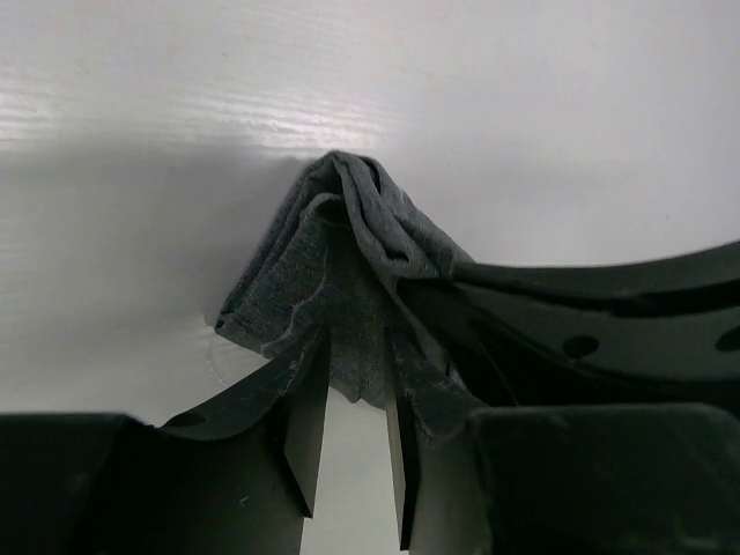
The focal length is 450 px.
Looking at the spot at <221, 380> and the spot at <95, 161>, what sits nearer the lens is the spot at <95, 161>.
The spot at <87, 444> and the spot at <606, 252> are 370 mm apart.
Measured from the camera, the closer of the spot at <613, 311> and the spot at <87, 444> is the spot at <87, 444>.
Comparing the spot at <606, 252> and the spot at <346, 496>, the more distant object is the spot at <606, 252>.
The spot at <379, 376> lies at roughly 213 mm from the camera.
